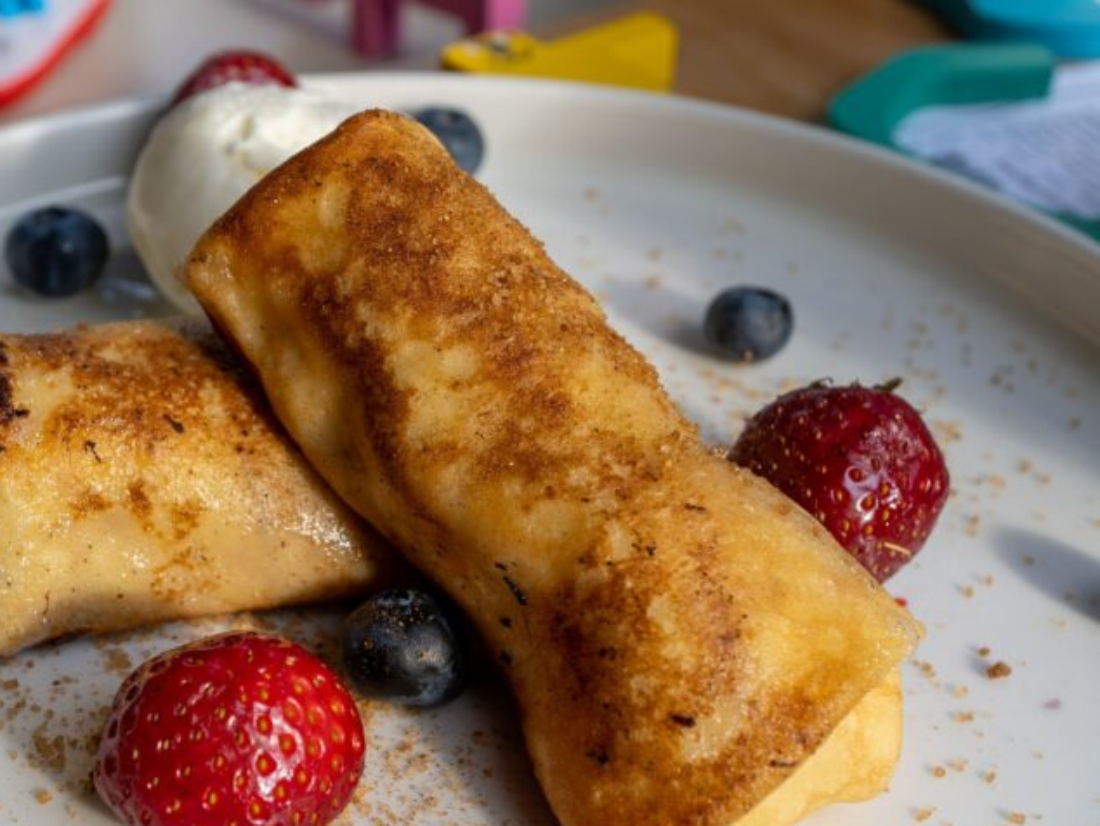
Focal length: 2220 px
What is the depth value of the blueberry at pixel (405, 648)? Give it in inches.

About 11.5 inches.

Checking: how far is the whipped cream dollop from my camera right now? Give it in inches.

About 13.8 inches.

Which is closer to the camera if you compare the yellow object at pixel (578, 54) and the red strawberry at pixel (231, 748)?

The red strawberry.

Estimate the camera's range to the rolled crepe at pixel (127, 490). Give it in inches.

About 11.9 inches.

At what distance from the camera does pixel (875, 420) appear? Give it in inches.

About 12.1 inches.

